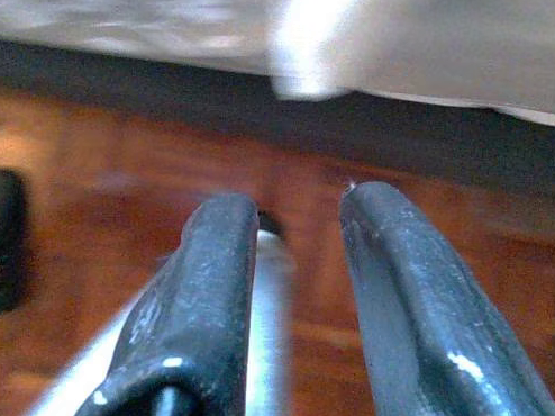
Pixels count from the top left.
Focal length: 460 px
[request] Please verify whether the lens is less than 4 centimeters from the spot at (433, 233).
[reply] No
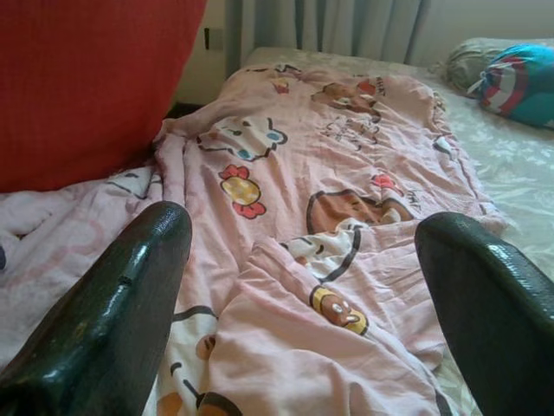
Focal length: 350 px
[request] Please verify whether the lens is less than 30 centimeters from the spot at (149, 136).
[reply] No
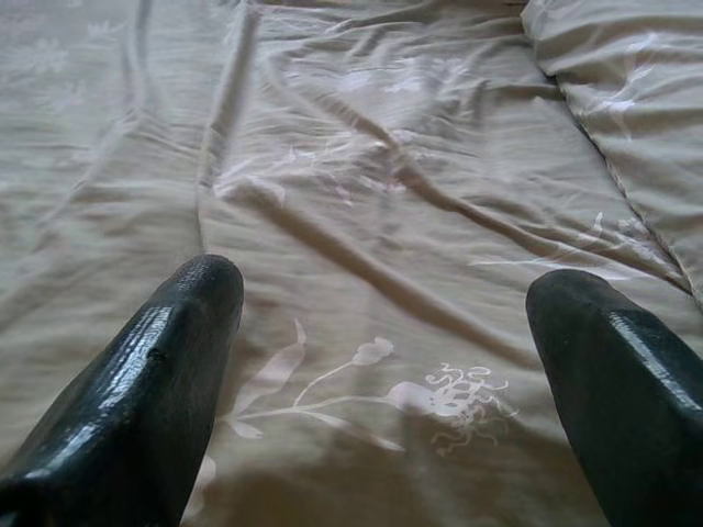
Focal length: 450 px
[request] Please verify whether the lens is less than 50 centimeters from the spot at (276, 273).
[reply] Yes
